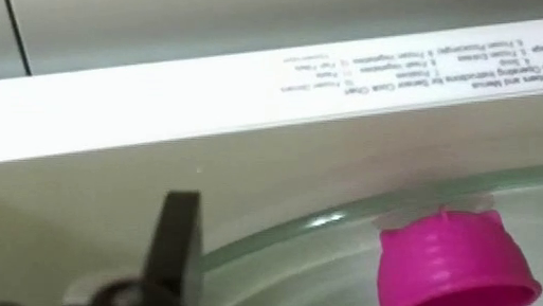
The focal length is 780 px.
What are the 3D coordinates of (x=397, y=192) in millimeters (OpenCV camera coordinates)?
(46, 14, 287)

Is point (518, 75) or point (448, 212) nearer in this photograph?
point (518, 75)

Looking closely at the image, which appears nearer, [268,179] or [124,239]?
[268,179]

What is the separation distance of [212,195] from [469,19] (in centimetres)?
12.9

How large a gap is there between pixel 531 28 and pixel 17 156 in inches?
7.30

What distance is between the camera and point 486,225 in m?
0.287

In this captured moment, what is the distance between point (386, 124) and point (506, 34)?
55mm

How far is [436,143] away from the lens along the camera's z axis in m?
0.288

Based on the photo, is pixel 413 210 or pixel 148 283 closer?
pixel 148 283

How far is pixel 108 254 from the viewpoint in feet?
1.066

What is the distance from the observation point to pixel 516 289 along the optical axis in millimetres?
292

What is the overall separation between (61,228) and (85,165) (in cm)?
4.6

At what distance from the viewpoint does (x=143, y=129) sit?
0.260 meters

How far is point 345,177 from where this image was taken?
299 mm

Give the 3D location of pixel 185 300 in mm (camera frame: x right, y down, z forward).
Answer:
(-14, 25, 130)

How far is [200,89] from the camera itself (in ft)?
0.877

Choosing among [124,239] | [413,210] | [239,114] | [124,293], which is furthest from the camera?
[124,239]

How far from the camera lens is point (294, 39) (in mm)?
314

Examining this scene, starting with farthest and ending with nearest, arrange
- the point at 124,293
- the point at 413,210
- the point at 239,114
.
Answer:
1. the point at 413,210
2. the point at 239,114
3. the point at 124,293

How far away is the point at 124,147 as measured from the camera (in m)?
0.259

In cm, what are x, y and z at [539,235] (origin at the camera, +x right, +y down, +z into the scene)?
(11.6, 3.6, 33.8)

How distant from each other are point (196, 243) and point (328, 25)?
187 mm

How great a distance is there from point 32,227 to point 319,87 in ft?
0.399
